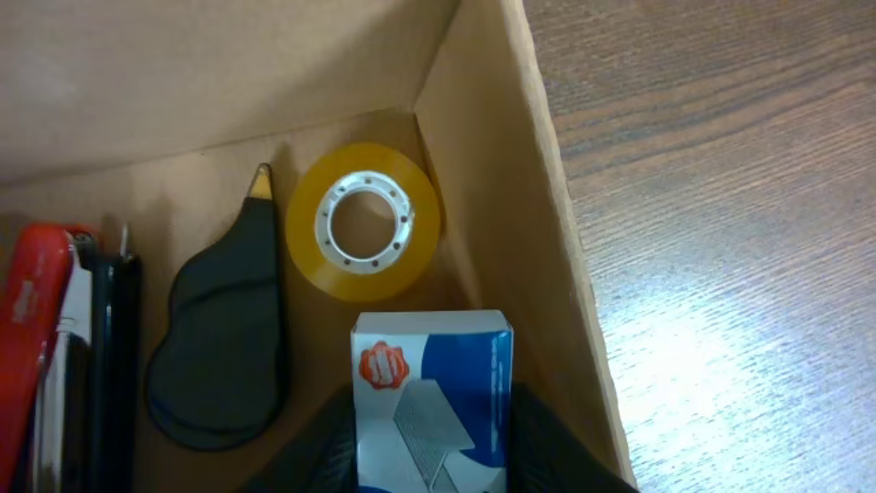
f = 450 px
Quick one: is the tape roll located at [366, 166] under 100 mm wide? Answer in JSON.
Answer:
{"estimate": true}
camera to the box located at [430, 355] distance pls
Use millimeters. Answer in JSON.
Answer:
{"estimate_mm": 79}
Find the distance between the tape roll located at [366, 166] and the camera. Use millimeters. Answer in JSON.
Answer:
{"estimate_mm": 161}
